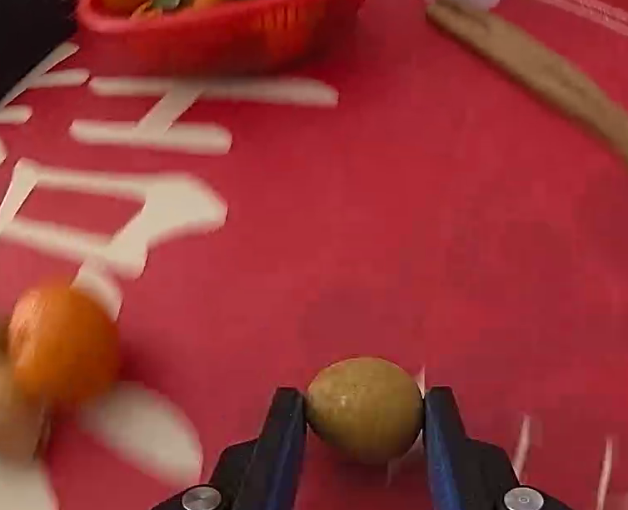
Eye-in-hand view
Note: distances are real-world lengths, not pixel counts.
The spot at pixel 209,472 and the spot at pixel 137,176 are 5.2 inches apart.
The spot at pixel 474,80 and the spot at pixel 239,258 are 5.5 inches apart.
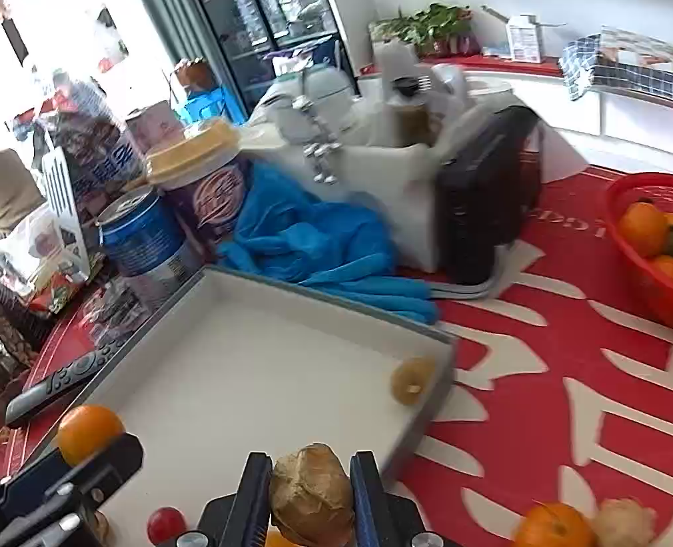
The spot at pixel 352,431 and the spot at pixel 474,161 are 6.9 inches apart.
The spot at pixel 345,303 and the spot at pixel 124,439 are 5.7 inches apart.
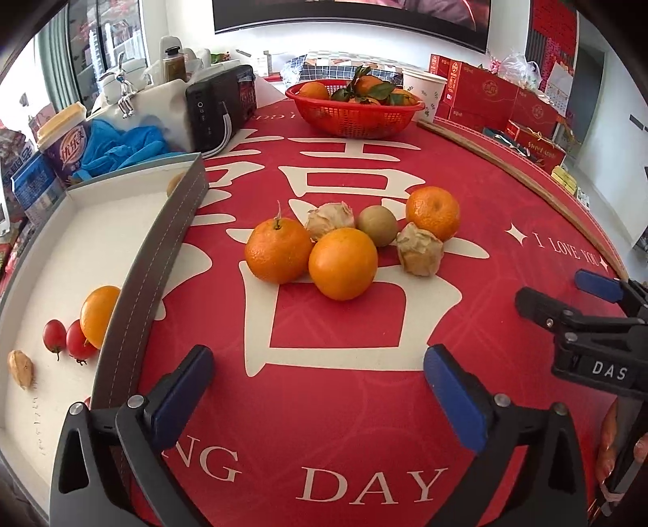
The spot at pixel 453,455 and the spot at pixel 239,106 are 15.1 inches apart.
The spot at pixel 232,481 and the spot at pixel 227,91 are 13.2 inches apart.
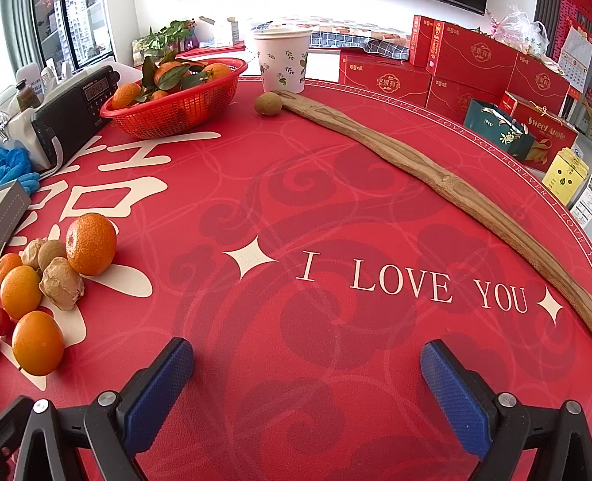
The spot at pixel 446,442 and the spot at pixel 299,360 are 3.0 inches apart.
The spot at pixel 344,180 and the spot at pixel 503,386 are 6.3 inches apart.
